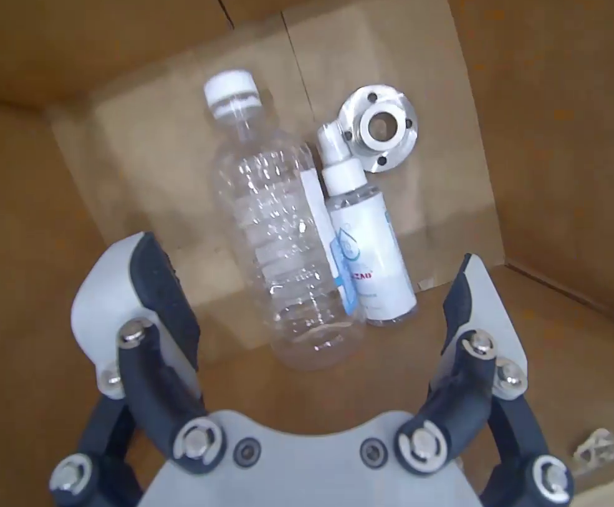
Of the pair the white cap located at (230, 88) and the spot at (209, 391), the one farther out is the spot at (209, 391).
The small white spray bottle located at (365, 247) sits 0.18 m from the camera.
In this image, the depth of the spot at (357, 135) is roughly 0.19 m.
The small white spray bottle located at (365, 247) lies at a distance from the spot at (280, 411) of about 0.11 m.
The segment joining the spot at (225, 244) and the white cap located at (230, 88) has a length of 0.11 m.
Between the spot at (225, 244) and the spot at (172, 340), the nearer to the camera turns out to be the spot at (172, 340).
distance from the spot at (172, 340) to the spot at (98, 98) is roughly 0.20 m
